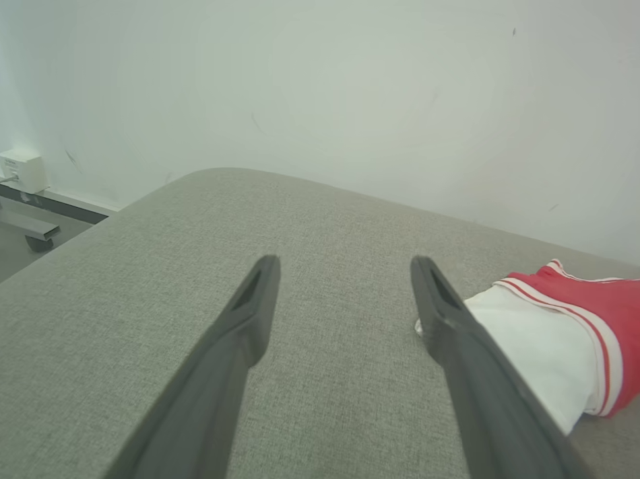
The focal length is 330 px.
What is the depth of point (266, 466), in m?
0.166
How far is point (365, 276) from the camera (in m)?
0.289
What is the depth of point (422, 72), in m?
0.528
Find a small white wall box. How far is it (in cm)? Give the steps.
Location: (23, 170)
Edges: (16, 148), (32, 194)
Apparent span = sqrt((32 - 16)**2 + (194 - 148)**2) = 49 px
Actual span ~ 11.6 cm
Distance from the camera = focal length * actual span / apparent span = 330 * 11.6 / 49 = 78.1 cm
